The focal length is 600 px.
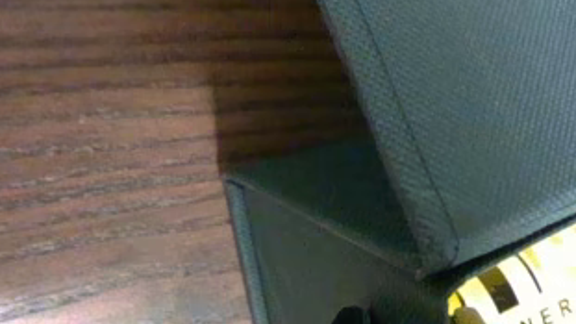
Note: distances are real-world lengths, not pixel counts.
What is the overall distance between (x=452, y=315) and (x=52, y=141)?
0.086 meters

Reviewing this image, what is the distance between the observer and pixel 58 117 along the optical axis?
0.421ft

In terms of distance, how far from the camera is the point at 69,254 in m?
0.133

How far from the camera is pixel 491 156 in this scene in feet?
0.245

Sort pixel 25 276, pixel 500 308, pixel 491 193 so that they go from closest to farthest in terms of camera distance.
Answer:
pixel 491 193, pixel 500 308, pixel 25 276

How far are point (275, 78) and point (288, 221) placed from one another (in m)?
0.042

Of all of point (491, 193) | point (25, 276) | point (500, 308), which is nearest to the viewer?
point (491, 193)

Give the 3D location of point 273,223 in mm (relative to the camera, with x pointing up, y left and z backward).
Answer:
(-12, 2, -124)

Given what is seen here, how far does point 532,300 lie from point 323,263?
1.54 inches

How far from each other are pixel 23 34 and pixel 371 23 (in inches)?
3.01

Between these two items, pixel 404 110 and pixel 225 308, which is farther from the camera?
pixel 225 308

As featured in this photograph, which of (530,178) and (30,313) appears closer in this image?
(530,178)

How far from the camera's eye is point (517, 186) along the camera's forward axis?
74 mm

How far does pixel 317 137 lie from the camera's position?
0.497 feet

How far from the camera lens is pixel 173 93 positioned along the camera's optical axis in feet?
0.447

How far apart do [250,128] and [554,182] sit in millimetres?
82

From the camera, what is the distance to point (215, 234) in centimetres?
14.5

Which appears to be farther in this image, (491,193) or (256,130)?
(256,130)

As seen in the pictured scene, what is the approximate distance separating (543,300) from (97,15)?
0.339ft

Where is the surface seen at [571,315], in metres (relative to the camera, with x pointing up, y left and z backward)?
(-0.030, -0.054, -0.108)

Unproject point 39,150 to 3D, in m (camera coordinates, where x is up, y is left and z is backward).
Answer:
(0.002, 0.047, -0.128)

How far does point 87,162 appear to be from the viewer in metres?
0.132

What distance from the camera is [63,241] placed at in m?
0.133
